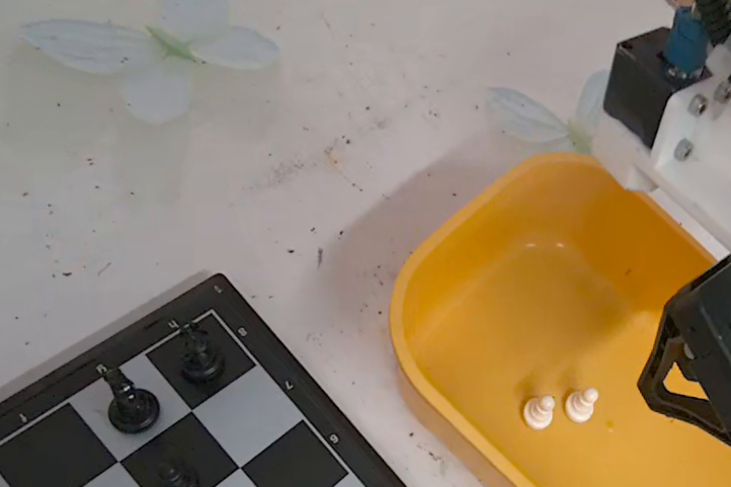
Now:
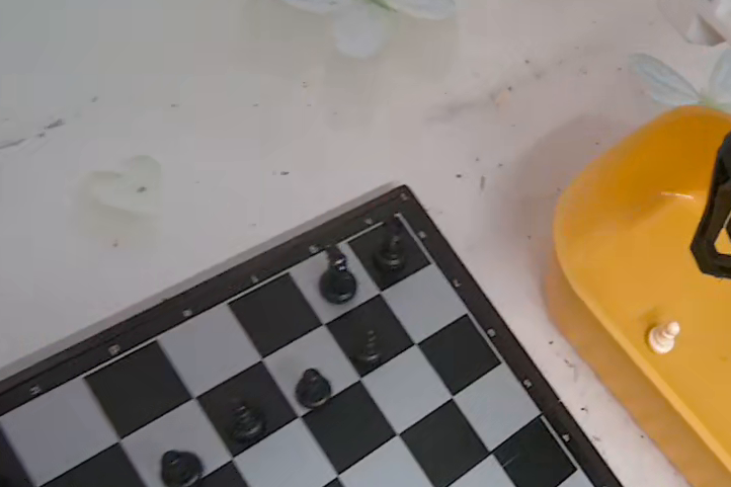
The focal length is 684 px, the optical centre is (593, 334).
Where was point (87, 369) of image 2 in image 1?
out of view
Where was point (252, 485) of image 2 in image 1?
out of view
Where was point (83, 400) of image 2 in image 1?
out of view
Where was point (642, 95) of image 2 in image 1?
[503, 134]
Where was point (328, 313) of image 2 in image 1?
[123, 447]
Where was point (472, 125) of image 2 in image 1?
[304, 189]
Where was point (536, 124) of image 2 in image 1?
[380, 179]
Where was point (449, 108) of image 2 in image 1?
[274, 173]
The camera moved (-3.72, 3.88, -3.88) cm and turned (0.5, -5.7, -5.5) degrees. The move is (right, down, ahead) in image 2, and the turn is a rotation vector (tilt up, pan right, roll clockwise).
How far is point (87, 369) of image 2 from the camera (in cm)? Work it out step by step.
In image 1: out of view, so can't triangulate
Depth by eye ≈ 29.9 cm
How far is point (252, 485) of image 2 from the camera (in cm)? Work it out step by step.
In image 1: out of view, so can't triangulate
Depth by eye ≈ 30.1 cm
